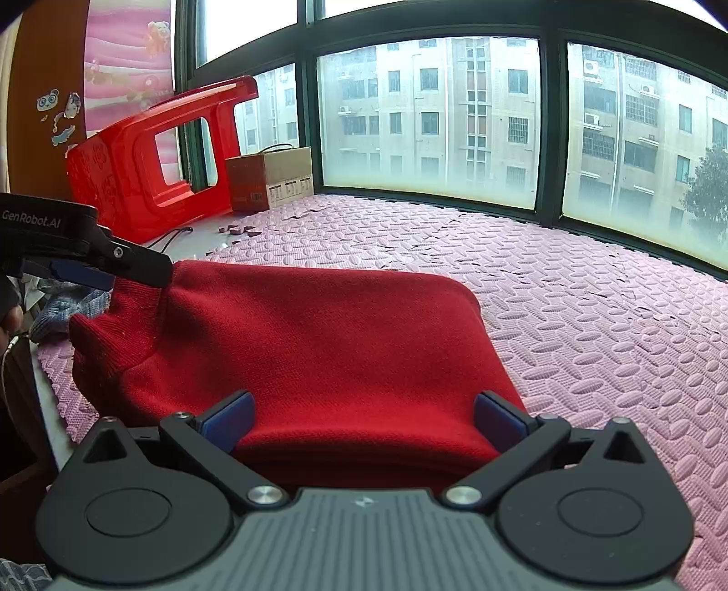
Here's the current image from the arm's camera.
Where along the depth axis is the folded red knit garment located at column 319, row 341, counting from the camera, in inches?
6.3 in.

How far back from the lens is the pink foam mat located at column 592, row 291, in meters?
0.332 m.

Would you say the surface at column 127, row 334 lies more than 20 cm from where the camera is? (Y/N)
N.

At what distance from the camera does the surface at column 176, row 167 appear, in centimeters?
109.1 cm.

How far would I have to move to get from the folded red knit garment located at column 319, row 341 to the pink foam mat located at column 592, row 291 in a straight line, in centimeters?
34.0 cm.

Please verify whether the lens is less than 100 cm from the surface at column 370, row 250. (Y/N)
Y.

